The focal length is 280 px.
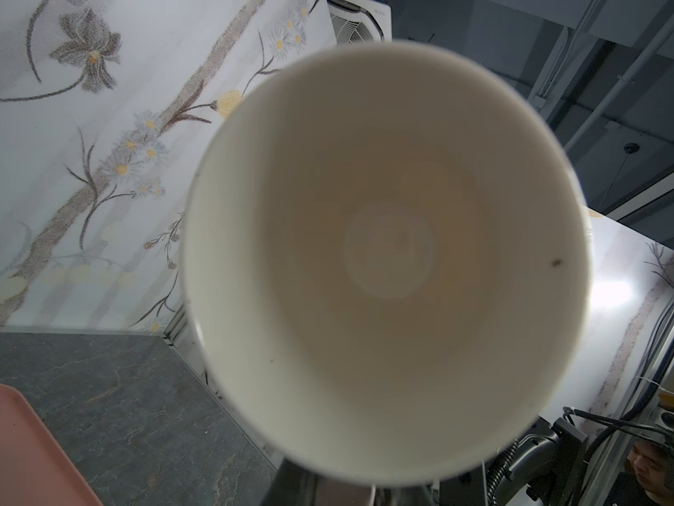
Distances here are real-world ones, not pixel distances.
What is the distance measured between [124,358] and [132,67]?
0.542 m

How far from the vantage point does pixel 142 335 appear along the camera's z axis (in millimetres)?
751

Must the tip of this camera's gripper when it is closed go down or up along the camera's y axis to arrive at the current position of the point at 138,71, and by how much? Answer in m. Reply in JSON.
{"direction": "up", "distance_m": 0.353}

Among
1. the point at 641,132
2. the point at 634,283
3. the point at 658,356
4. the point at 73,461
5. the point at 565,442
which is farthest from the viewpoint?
the point at 641,132

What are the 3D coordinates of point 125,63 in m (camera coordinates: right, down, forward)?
(-0.360, -0.304, 0.498)

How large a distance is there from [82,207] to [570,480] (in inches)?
33.61

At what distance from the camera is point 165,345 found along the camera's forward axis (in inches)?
30.71

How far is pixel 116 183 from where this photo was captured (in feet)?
1.910

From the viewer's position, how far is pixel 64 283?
1.947ft

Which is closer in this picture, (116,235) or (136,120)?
(136,120)

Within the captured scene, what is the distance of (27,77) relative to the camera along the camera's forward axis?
1.388ft

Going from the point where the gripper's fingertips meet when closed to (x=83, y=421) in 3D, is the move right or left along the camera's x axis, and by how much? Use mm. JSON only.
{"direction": "left", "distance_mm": 397}

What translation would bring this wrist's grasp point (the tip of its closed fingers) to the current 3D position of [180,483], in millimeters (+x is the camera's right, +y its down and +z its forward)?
(-257, 299, 380)

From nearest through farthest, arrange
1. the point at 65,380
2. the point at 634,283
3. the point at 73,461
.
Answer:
the point at 73,461 → the point at 65,380 → the point at 634,283

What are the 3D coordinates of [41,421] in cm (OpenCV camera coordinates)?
(-41.8, 22.3, 42.5)

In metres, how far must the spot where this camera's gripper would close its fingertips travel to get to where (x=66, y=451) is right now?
0.533

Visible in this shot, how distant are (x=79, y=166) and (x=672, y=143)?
154.57 inches

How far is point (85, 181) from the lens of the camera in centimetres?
54.1

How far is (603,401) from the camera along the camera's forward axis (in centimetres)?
60.7

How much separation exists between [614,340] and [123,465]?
3.265 ft

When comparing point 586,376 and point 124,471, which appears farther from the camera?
point 586,376

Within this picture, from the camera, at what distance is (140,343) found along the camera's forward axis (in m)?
0.720

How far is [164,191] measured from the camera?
669 mm

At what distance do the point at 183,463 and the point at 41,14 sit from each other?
0.668m

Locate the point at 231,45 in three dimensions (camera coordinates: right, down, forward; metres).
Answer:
(-0.225, -0.419, 0.617)

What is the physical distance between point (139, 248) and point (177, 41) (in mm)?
425
